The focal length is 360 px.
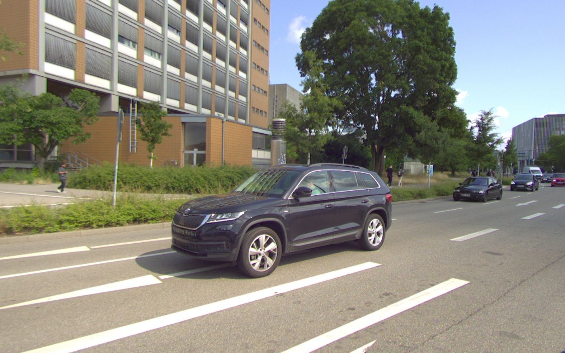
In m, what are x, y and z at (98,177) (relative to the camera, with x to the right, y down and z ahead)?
(-10.06, 0.07, 19.65)

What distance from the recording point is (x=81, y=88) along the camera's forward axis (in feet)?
100

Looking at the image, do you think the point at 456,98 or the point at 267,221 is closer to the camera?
the point at 267,221

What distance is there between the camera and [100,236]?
8.39m

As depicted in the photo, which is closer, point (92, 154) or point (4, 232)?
point (4, 232)

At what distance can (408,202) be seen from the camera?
1829cm

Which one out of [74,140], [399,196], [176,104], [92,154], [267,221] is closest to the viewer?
[267,221]

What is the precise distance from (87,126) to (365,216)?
94.5ft

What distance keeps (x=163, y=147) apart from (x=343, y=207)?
77.4ft

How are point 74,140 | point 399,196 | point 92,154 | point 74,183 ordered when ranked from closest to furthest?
point 399,196 → point 74,183 → point 74,140 → point 92,154

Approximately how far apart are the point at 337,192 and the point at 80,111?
932 inches

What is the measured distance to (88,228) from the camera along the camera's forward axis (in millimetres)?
8960

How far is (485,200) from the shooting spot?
63.4 ft

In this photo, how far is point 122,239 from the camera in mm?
8004

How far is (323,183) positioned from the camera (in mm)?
6398

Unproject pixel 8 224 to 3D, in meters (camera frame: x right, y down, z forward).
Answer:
(-6.09, 1.03, 8.03)

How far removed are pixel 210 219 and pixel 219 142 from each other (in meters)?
23.2

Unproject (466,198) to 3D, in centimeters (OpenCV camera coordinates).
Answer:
(1094, 126, 2100)

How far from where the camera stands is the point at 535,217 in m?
12.0

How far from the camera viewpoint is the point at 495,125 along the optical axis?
30336 millimetres

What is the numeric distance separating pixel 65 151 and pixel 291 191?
99.0 ft

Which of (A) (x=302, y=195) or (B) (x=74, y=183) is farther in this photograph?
(B) (x=74, y=183)

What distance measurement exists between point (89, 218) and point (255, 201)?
18.7 feet
